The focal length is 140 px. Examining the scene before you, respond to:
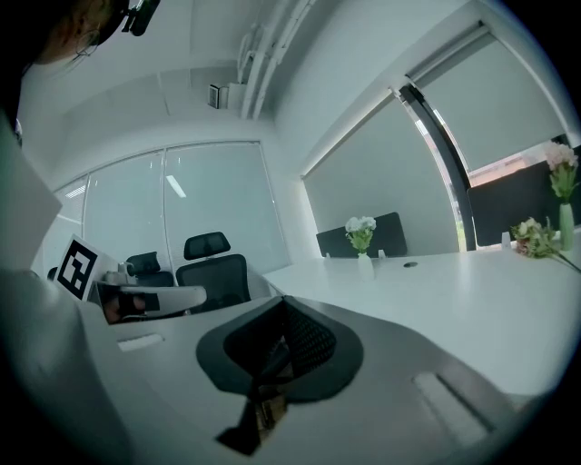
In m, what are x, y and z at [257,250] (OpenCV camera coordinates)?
(-0.326, 0.195, 1.334)

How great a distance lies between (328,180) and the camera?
4.017 ft

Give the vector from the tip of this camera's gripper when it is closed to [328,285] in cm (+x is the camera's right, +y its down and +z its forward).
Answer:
(18.6, 20.7, 50.2)

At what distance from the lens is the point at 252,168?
1.455 metres

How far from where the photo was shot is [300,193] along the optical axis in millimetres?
1586

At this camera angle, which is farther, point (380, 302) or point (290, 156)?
point (290, 156)

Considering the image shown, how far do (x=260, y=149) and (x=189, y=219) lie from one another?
45.34 inches

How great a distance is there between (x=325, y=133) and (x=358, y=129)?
0.822ft

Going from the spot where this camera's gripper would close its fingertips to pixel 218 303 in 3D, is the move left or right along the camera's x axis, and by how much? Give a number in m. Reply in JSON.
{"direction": "left", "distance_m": 0.496}

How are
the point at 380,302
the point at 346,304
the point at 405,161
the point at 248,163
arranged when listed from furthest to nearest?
the point at 248,163, the point at 405,161, the point at 346,304, the point at 380,302

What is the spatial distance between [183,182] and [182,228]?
18.63 inches

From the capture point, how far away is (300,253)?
4.801 ft

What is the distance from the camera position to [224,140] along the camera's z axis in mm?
1337

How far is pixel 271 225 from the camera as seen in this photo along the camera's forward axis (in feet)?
4.710

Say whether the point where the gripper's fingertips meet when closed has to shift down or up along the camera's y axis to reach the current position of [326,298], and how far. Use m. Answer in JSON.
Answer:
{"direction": "down", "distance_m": 0.210}

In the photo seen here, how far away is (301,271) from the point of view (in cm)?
102.9

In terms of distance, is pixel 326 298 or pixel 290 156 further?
pixel 290 156

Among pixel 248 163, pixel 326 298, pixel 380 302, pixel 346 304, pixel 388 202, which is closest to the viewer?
pixel 380 302

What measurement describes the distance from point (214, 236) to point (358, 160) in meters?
1.215

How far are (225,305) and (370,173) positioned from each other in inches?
54.22

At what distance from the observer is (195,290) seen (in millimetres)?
121

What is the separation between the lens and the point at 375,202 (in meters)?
0.855

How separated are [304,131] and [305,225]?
3.206 ft

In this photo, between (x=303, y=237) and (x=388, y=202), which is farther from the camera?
(x=303, y=237)

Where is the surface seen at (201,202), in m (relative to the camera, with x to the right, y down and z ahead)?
(-0.853, -0.276, 1.181)

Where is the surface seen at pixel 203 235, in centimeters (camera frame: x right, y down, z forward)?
(-64.7, 3.8, 92.9)

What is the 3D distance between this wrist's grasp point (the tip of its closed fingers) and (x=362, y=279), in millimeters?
557
